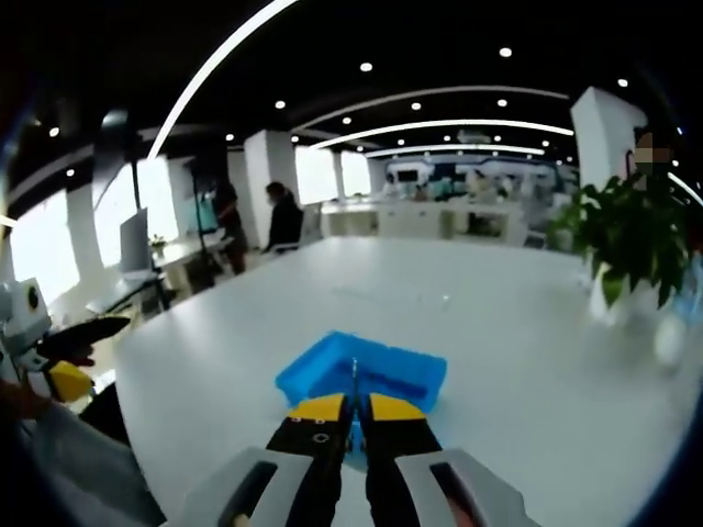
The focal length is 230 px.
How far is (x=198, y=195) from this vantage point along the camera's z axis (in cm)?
140.9

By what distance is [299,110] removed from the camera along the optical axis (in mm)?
2860

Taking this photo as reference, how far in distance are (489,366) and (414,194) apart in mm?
4665

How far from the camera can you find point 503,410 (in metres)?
0.212

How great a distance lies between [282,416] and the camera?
253mm

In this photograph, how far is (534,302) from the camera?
42.0 centimetres

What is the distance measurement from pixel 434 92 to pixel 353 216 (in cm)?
241.8

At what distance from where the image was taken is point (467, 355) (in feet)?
1.057

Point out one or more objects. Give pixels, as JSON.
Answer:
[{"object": "tweezers", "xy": [354, 379]}]

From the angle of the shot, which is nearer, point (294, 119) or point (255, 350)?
point (255, 350)

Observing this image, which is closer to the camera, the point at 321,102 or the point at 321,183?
the point at 321,102

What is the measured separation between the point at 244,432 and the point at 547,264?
0.947m

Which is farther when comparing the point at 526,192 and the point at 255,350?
the point at 526,192

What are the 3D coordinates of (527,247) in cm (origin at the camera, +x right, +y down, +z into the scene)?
(155.5, -29.8, 165.7)

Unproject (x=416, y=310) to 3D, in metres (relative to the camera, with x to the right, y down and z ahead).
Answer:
(0.130, 0.062, 0.473)

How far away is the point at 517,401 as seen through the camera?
0.709 feet

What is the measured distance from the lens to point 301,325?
0.464 meters

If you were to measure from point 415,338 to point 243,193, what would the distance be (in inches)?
174.84
